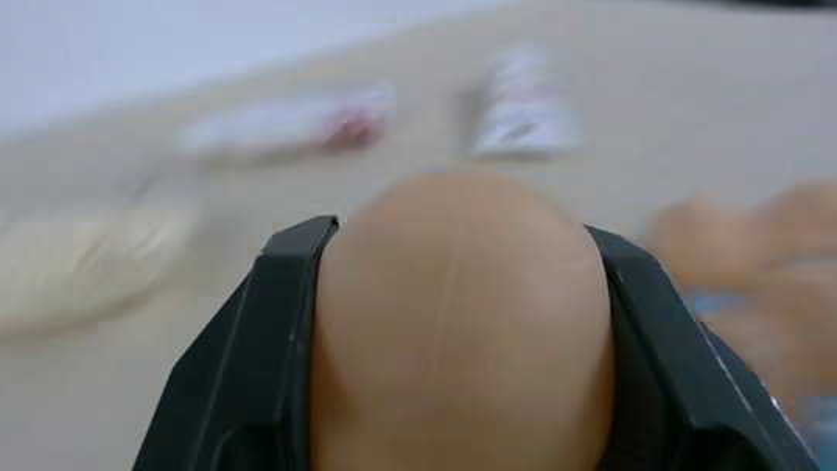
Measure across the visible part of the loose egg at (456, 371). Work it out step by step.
Physical size ~ 3.4 cm
Edge pixels: (313, 371), (610, 371)
Size in the image = 610 - 313 = 297 px
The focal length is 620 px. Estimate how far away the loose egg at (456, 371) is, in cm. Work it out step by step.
Depth = focal length * physical size / size in the image = 620 * 3.4 / 297 = 7.1 cm
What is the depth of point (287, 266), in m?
0.076
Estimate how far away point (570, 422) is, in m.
0.066
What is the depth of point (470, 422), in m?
0.064
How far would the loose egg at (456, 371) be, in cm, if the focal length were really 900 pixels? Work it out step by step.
Depth = focal length * physical size / size in the image = 900 * 3.4 / 297 = 10.3 cm
